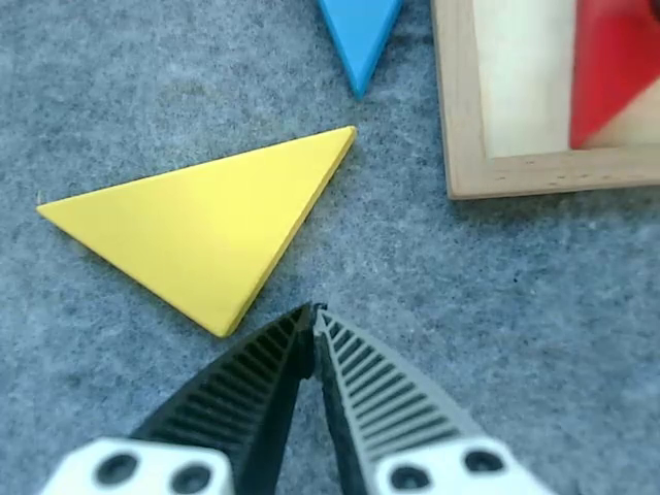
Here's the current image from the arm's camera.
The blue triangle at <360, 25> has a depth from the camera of 12 cm.
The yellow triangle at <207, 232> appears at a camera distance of 12 cm.
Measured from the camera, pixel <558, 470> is 12 cm away.
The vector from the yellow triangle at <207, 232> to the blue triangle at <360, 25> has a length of 7 cm.
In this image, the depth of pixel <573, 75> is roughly 12 cm.
